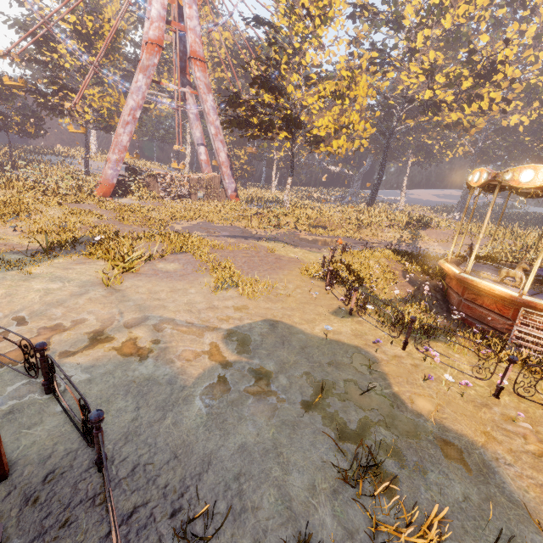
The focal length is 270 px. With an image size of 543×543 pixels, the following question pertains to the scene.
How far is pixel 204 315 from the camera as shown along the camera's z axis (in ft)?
25.3

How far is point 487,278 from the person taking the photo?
10.4 metres

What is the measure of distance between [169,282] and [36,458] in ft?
20.5

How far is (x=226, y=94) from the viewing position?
165 ft

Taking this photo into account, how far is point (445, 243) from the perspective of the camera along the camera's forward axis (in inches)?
1084

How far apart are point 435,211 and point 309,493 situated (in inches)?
2580

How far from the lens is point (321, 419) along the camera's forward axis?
15.7 ft

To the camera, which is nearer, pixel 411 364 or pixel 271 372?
pixel 271 372

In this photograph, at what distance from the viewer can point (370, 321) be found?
8.49 metres

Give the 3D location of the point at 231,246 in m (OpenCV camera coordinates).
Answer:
(-2.28, -1.42, 15.38)

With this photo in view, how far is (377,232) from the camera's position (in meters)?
28.5

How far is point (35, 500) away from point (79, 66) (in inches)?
1929

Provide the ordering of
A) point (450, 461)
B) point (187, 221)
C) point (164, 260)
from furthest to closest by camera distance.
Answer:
1. point (187, 221)
2. point (164, 260)
3. point (450, 461)

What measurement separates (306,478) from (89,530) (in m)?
2.61

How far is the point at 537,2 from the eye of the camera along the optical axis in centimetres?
3850

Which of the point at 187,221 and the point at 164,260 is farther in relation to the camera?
the point at 187,221

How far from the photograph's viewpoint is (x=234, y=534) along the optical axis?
310cm

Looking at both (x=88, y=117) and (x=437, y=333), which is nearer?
(x=437, y=333)

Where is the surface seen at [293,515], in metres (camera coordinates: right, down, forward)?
(0.27, 3.00, 3.33)

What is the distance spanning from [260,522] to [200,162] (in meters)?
42.5

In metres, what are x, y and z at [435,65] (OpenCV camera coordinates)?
(24.49, -30.69, 40.50)

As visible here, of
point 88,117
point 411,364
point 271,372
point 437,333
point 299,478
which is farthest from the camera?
point 88,117

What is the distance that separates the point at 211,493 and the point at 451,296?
11436mm
